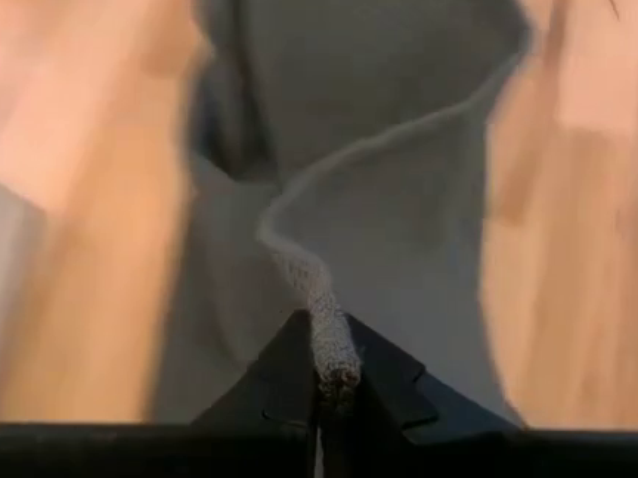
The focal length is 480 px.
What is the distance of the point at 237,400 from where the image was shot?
0.06m

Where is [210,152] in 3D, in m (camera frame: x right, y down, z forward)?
(-0.075, -0.059, 0.323)

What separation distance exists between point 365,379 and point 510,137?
28.7 cm

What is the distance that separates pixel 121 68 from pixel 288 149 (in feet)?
0.57

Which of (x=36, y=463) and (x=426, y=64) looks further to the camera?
(x=426, y=64)

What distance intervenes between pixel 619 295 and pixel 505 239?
2.57 inches

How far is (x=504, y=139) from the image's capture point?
32.2cm

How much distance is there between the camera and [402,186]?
0.30m

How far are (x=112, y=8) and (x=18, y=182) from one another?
173mm

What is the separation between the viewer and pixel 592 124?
1.053 feet

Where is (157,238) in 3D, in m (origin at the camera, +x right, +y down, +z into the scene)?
(-0.112, -0.001, 0.320)

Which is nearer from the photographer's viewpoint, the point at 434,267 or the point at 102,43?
the point at 434,267

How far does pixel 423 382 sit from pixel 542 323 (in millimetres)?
238

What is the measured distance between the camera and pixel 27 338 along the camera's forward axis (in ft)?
0.99

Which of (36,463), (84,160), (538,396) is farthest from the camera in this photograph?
(84,160)

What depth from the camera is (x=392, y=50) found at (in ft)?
1.04

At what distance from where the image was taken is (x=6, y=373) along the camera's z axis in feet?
0.97

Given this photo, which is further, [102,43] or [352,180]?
[102,43]

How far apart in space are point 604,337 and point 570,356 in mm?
21

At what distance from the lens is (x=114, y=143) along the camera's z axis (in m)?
0.35

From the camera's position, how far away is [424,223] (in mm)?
292

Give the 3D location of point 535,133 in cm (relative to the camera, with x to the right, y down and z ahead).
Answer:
(13.6, -6.7, 32.2)

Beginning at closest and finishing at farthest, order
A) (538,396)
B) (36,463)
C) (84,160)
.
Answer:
(36,463) → (538,396) → (84,160)
